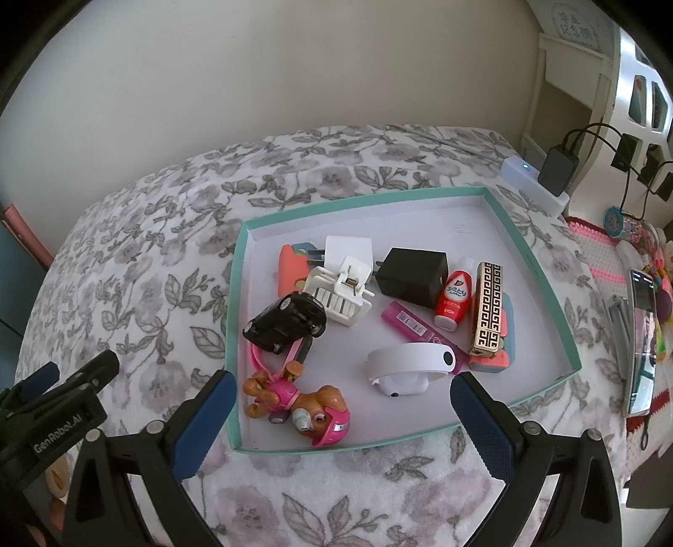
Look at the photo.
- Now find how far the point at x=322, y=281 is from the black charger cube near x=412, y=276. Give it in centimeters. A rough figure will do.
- 7 centimeters
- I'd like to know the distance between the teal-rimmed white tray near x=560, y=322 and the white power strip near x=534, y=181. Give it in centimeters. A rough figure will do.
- 22 centimeters
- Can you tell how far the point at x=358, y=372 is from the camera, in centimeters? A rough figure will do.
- 20 centimeters
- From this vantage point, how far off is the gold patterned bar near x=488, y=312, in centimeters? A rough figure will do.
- 17 centimeters
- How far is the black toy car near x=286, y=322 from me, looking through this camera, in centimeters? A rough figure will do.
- 18 centimeters
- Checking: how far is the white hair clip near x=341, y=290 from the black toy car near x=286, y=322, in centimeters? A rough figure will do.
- 5 centimeters
